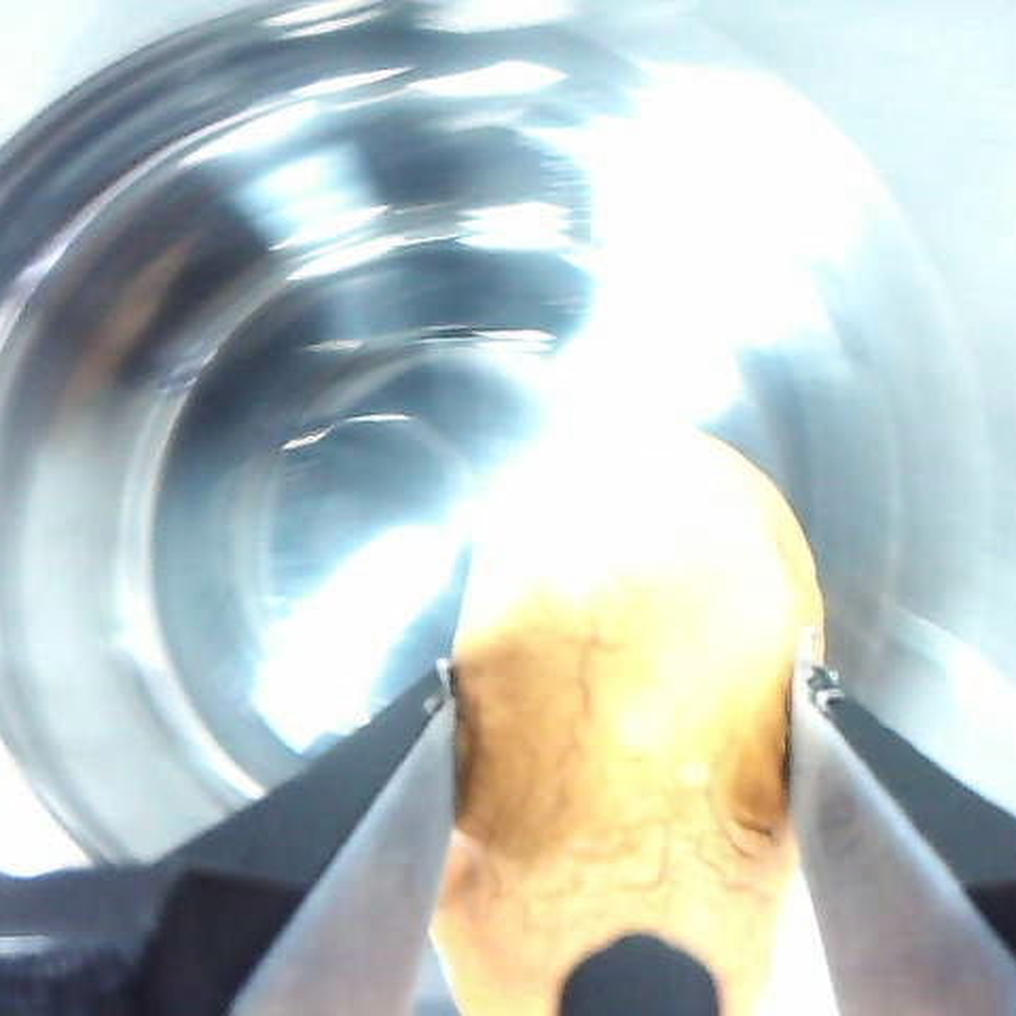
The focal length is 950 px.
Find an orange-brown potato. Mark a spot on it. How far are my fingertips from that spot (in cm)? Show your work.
Where the fingertips would meet: pixel (623, 689), depth: about 13.4 cm
Orange-brown potato: pixel (642, 591), depth: about 12.2 cm
Ahead = object depth - fingertip depth = 12.2 - 13.4 = -1.2 cm
Right of the fingertips: about 0.2 cm
Down from the fingertips: about -1.5 cm
Total distance = sqrt(ahead^2 + right^2 + down^2) = sqrt((-1.2)^2 + 0.2^2 + (-1.5)^2) = 1.9 cm
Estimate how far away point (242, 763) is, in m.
0.283
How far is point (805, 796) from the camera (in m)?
0.124
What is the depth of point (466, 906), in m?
0.116
